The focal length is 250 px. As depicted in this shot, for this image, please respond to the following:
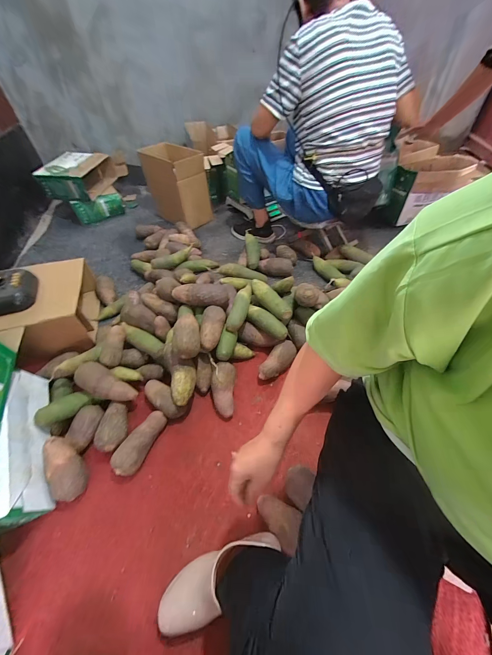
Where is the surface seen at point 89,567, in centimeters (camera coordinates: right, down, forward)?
(-33.3, 51.0, 54.0)

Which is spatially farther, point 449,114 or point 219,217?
point 219,217

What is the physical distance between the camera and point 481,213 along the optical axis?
0.149 metres

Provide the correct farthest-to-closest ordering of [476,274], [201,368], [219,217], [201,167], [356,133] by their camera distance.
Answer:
1. [219,217]
2. [201,167]
3. [356,133]
4. [201,368]
5. [476,274]

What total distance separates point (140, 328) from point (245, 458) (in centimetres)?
62.2

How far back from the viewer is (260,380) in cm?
80.5

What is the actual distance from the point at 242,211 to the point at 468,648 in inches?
66.96

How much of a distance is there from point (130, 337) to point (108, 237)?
112.5cm

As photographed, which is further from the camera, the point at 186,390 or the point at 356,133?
the point at 356,133

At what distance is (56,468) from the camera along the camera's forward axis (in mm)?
580

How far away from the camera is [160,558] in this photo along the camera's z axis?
0.541 m

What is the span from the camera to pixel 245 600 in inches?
14.09

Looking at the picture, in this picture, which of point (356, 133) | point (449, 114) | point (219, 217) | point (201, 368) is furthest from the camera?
point (219, 217)

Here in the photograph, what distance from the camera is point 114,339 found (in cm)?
78.7

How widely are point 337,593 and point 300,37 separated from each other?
1267 millimetres

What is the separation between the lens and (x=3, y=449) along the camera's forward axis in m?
0.554

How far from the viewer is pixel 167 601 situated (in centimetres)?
46.8

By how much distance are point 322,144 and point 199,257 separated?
0.669m

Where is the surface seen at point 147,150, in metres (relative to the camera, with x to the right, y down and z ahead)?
(-0.527, -0.946, 1.353)

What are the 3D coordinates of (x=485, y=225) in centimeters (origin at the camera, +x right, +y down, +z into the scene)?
(13.6, -5.8, 14.4)

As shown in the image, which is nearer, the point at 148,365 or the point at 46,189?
the point at 148,365

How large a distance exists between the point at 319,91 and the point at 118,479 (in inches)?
50.79

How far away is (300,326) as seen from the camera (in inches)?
33.84
